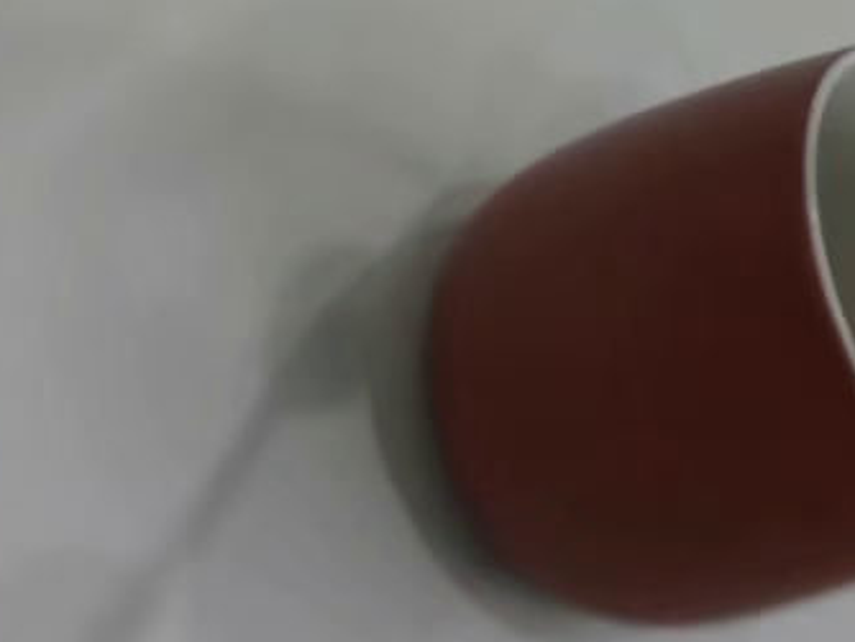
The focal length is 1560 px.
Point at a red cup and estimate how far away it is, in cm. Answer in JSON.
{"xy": [741, 372], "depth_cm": 23.3}
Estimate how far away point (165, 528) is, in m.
0.233
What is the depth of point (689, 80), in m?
0.375
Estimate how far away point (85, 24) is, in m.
0.250
